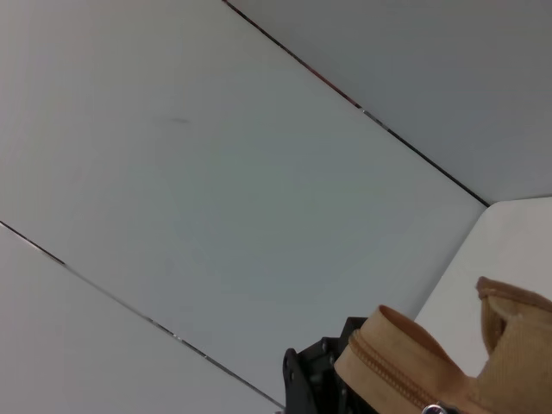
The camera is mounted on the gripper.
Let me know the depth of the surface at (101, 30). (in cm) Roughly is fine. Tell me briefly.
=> The depth of the surface at (101, 30) is 69 cm.
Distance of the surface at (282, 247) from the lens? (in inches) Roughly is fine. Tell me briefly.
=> The surface at (282, 247) lies at roughly 28 in from the camera.
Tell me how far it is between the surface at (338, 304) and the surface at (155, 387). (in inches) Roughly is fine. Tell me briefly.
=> The estimated distance from the surface at (155, 387) to the surface at (338, 304) is 11 in.
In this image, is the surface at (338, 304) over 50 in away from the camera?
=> No.
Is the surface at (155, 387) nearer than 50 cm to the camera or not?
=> No.
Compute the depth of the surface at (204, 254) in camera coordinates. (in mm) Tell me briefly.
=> The depth of the surface at (204, 254) is 705 mm.
